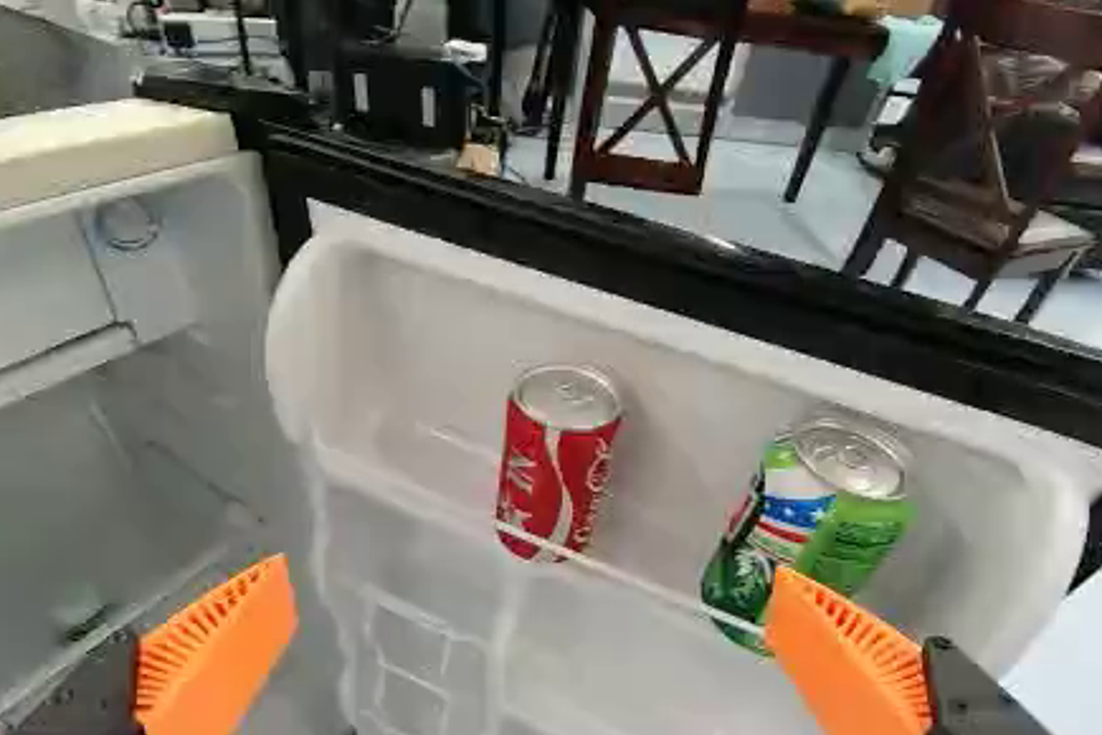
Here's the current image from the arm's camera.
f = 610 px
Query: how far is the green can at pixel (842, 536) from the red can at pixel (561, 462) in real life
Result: About 12.4 cm apart.
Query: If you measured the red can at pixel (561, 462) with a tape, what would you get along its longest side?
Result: It measures roughly 9.3 cm.
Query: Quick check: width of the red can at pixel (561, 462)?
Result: Just about 5.2 cm.
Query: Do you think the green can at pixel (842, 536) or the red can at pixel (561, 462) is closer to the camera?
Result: the green can
